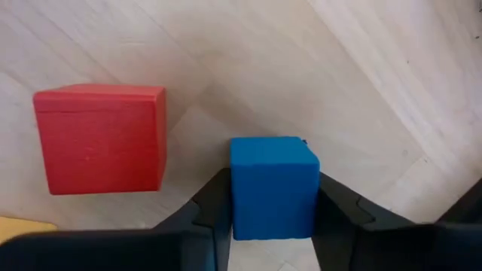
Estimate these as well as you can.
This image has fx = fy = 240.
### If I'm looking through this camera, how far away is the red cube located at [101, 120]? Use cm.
6.6 cm

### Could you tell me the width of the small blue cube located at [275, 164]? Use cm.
2.9 cm

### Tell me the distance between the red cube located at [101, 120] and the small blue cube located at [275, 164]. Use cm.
5.2 cm

